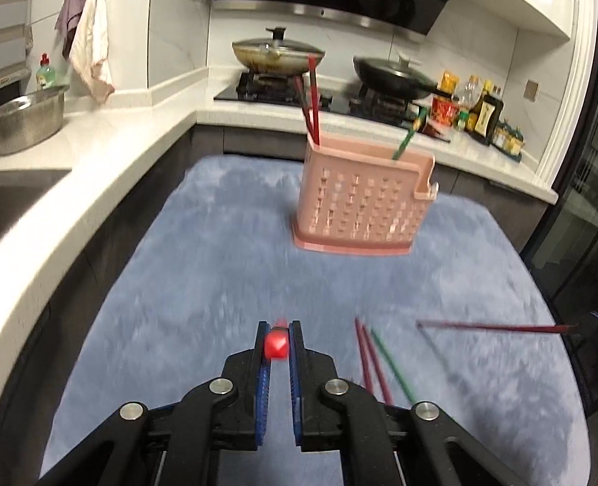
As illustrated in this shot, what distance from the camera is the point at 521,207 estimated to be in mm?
868

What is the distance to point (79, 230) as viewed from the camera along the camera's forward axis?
0.29 meters

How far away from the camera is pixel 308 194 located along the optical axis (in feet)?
1.18

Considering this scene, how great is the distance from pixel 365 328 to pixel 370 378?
6.3 cm

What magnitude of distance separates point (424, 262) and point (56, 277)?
504 mm

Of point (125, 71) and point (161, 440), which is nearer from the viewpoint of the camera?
point (161, 440)

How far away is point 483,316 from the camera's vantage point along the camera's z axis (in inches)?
14.08

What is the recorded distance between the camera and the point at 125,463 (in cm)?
4.0

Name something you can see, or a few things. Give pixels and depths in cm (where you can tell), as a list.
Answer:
- pink plastic basket (355, 201): 36.2 cm
- chopstick (277, 345)

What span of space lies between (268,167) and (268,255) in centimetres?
25.5

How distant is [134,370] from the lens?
0.767 feet

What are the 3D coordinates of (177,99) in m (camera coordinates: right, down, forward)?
(-0.352, -0.431, 0.745)

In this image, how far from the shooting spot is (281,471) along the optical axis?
0.19m

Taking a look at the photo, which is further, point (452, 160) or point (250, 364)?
point (452, 160)

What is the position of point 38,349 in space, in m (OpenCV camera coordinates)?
(-0.283, 0.116, 0.208)

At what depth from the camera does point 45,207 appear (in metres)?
0.29

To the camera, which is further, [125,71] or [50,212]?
[125,71]

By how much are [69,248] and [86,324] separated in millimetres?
137
